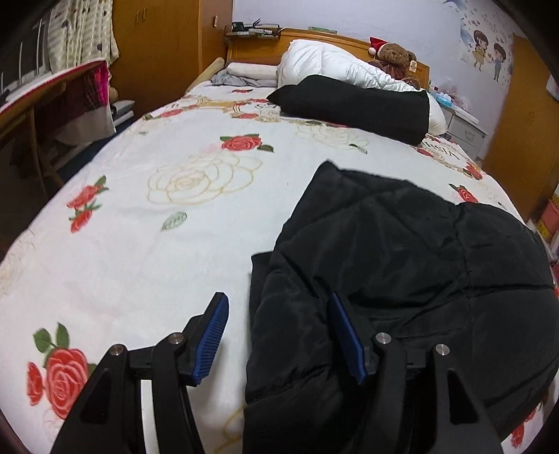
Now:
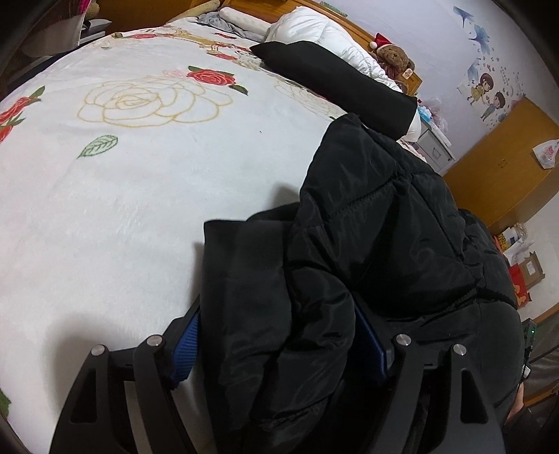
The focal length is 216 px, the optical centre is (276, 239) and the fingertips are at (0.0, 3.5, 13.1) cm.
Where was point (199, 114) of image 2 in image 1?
[239, 182]
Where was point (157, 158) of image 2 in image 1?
[217, 223]
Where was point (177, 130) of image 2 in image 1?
[226, 200]
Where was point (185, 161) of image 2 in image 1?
[236, 221]
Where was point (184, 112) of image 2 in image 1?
[228, 183]
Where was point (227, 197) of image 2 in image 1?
[267, 238]
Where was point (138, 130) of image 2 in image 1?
[198, 205]
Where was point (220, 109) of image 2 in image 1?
[253, 173]
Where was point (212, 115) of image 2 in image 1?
[248, 181]
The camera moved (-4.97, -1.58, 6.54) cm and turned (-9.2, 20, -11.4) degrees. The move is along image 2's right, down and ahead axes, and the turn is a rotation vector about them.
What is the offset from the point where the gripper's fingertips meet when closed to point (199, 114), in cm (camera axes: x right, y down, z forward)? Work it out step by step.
In image 1: (239, 182)
Lens distortion: too large to triangulate
Depth by eye ≈ 19.3 cm
Right of the camera ≈ -8.3 cm
Down from the camera ≈ -13.6 cm
From the fingertips = (right, down, depth) - fingertips = (-8.3, -13.6, 19.3) - (0.0, 3.5, 13.1) = (-8.3, -17.1, 6.2) cm
Between the fingers? no
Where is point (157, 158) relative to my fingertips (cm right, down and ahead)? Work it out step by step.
In image 1: (217, 223)
Lens distortion: too large to triangulate
Depth by eye ≈ 13.8 cm
Right of the camera ≈ -9.1 cm
Down from the camera ≈ -6.2 cm
From the fingertips = (right, down, depth) - fingertips = (-9.1, -6.2, 13.8) - (0.0, 3.5, 13.1) = (-9.1, -9.7, 0.7) cm
Between the fingers? no
